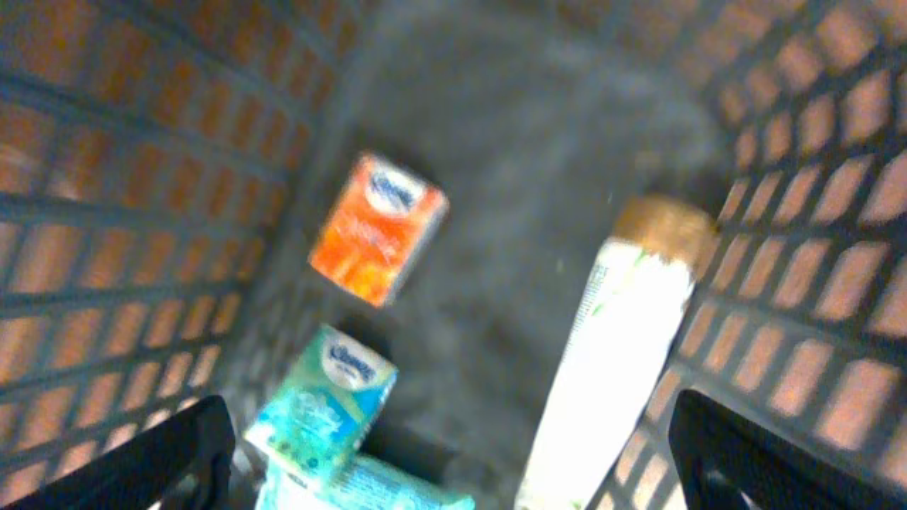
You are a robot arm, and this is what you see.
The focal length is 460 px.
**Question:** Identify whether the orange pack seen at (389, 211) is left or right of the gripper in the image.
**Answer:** Left, judging by the image.

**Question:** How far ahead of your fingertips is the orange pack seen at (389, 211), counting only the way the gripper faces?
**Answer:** Something like 17.4 centimeters.

